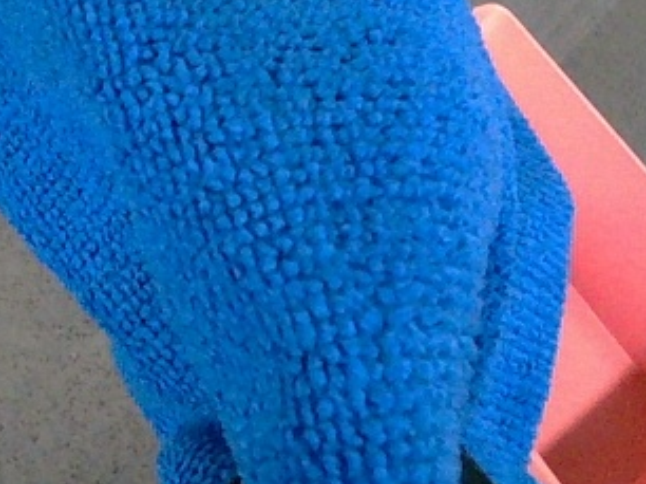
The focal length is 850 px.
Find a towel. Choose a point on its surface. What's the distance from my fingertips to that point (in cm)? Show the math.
Where the fingertips would meet: at (332, 409), depth ≈ 10.2 cm
Towel: at (178, 17), depth ≈ 9.1 cm
Ahead = object depth - fingertip depth = 9.1 - 10.2 = -1.1 cm
Right of the fingertips ≈ -1.8 cm
Down from the fingertips ≈ -4.4 cm
Total distance = √(ahead² + right² + down²) = √((-1.1)² + (-1.8)² + (-4.4)²) = 4.9 cm
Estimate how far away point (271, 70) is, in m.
0.09
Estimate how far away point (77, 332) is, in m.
0.45
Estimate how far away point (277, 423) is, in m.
0.07
